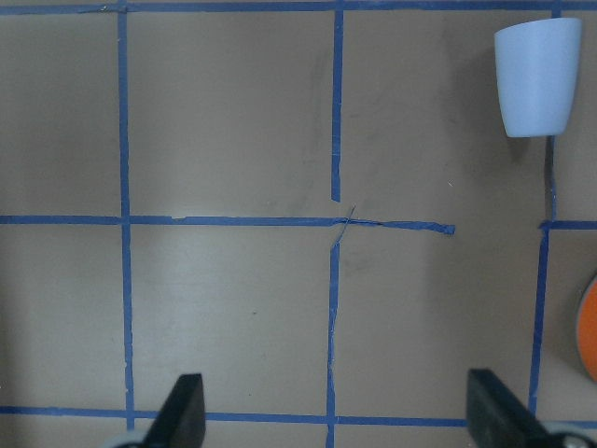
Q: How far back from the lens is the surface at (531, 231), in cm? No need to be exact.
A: 49
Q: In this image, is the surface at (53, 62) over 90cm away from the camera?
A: nope
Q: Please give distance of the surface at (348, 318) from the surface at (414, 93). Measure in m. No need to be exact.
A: 0.27
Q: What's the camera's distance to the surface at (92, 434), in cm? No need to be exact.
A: 54
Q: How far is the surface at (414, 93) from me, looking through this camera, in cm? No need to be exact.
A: 48
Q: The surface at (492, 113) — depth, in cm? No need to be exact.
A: 48
